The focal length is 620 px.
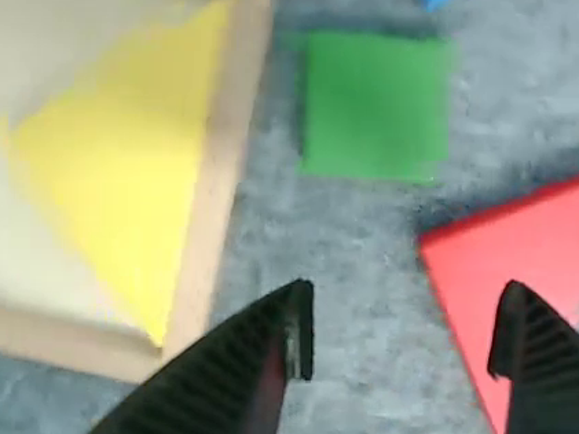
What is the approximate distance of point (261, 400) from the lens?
0.097m

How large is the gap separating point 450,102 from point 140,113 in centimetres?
7.8

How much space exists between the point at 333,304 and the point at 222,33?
79mm

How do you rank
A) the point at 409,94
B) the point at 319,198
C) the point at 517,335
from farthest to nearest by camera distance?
1. the point at 319,198
2. the point at 409,94
3. the point at 517,335

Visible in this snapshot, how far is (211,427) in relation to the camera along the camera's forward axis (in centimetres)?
8.8

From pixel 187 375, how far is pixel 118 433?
0.045ft

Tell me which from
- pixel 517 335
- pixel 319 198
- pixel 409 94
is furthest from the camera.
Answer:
pixel 319 198

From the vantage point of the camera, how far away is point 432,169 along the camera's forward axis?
153 mm

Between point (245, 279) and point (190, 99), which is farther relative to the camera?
point (245, 279)

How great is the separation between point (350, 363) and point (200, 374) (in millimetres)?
91

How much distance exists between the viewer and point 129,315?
0.595 feet

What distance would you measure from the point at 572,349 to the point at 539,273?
6.6cm

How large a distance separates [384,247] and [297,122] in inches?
1.64

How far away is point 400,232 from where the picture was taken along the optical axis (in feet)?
0.552

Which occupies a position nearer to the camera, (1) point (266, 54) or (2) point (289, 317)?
(2) point (289, 317)

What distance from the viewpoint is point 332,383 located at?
183 millimetres

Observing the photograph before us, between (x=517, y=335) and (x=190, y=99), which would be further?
(x=190, y=99)

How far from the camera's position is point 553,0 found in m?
0.147

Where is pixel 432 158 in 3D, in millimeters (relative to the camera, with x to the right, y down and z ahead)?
(36, -15, 152)

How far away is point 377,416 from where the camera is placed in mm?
184

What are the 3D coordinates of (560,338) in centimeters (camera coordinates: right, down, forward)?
(4.5, 2.0, 10.1)

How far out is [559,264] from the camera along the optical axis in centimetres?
15.9

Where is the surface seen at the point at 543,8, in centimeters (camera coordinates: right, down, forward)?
(6.4, -5.2, 14.8)
